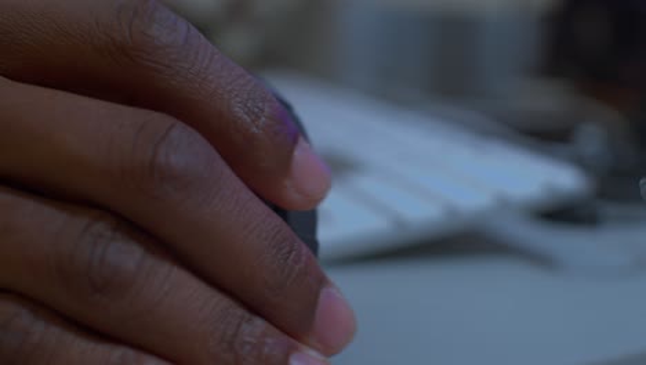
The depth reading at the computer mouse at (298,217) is 23.2 centimetres.
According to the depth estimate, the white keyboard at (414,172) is 37.6 centimetres from the camera.
